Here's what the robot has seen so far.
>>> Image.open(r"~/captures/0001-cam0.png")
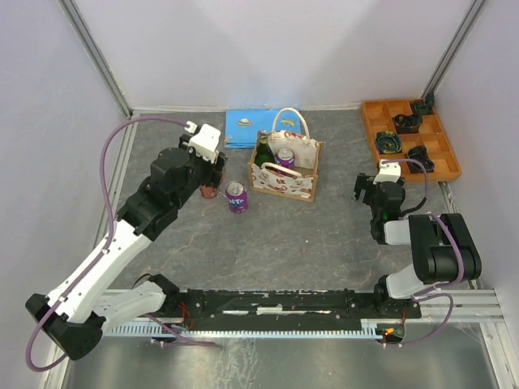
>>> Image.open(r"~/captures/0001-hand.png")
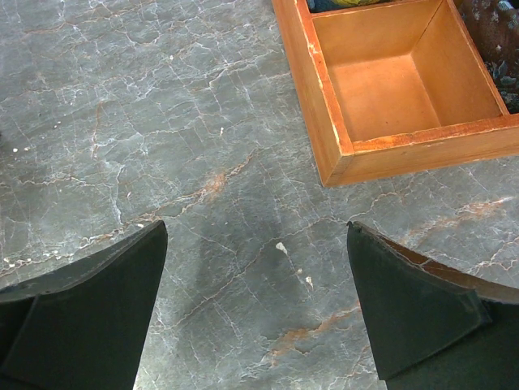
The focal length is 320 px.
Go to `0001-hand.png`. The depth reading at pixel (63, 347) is 73 mm.
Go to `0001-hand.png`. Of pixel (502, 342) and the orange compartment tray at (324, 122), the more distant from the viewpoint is the orange compartment tray at (324, 122).
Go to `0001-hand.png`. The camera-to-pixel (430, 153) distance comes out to 172 mm.
